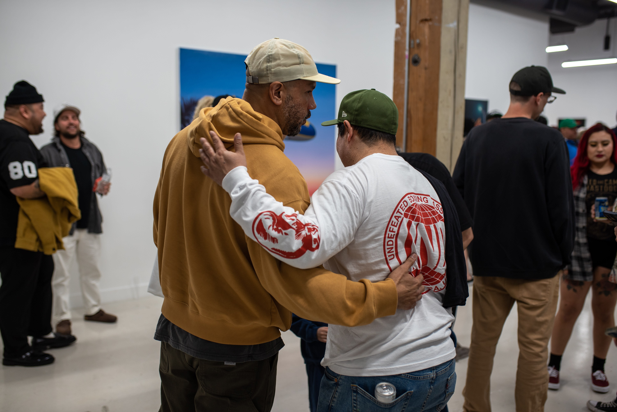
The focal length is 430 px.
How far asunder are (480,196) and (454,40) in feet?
3.20

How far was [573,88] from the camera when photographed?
12.3m

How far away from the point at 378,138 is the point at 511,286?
1.40 m

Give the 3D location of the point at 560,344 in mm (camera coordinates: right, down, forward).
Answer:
(1726, 947, 2951)

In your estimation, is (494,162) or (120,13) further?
(120,13)

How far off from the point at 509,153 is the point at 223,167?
65.4 inches

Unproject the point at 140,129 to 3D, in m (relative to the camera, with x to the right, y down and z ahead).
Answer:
(-1.72, -0.79, 4.42)

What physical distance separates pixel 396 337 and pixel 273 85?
2.66 ft

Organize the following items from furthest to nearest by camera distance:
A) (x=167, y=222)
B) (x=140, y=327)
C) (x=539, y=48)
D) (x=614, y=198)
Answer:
(x=539, y=48) > (x=140, y=327) > (x=614, y=198) > (x=167, y=222)

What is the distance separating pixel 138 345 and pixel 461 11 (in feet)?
11.1

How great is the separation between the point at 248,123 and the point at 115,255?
12.4ft

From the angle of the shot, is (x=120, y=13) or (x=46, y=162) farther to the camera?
(x=120, y=13)

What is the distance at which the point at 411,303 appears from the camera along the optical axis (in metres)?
1.20

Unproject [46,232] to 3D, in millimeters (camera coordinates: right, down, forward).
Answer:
(-1861, 185, 3066)

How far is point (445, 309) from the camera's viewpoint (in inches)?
52.9

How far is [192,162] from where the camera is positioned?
1261mm

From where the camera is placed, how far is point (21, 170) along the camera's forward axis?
2.93m

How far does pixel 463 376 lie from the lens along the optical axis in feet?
9.96

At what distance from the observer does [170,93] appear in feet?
14.9

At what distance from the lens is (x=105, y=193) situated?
387cm

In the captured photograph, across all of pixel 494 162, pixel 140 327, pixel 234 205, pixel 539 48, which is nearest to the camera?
pixel 234 205

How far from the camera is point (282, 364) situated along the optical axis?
324 centimetres

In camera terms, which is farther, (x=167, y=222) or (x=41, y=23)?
(x=41, y=23)
